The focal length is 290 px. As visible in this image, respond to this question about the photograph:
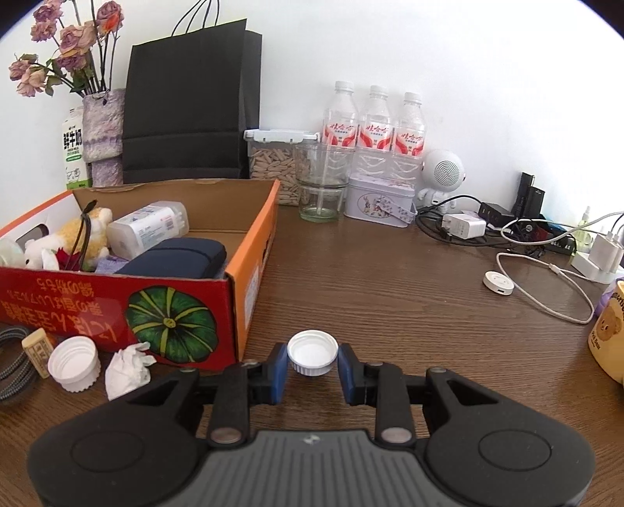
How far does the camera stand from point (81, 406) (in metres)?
0.127

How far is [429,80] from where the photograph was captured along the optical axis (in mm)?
421

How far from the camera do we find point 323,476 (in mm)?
44

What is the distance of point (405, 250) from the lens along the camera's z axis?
0.358 meters

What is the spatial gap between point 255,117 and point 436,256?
15.66 inches

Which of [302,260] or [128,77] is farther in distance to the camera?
[128,77]

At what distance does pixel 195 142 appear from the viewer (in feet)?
1.384

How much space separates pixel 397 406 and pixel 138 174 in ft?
1.883

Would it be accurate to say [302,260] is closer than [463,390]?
No

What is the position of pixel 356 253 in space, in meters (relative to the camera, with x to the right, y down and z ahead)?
(0.051, -0.033, 0.338)

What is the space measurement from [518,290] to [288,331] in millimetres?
289

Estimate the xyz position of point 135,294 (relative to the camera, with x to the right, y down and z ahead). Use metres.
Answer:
(-0.096, 0.007, 0.136)

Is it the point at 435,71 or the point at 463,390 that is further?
the point at 435,71

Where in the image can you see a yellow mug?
(608,332)

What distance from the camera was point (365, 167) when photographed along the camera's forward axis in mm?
473

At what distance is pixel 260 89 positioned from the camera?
46.2 cm

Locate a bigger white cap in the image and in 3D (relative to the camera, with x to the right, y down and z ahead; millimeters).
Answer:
(74,363), at (-157, 54, 137)

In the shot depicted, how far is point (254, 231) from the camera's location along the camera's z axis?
18.6 centimetres

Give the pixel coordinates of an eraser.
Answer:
[37, 349]

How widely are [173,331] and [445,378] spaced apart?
0.140 metres

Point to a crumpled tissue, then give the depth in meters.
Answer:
(127, 369), 0.136 meters
